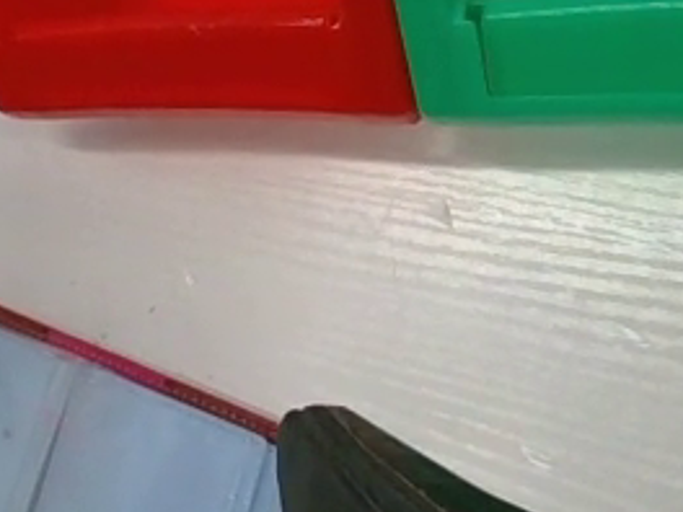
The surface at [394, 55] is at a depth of 9.6 in.
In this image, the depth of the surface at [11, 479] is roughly 12.1 in.
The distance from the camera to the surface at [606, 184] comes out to 10.6 in.
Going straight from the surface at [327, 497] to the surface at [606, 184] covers 6.2 in.
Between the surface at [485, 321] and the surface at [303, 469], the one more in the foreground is the surface at [303, 469].
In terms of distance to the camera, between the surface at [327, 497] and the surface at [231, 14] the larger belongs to the surface at [231, 14].
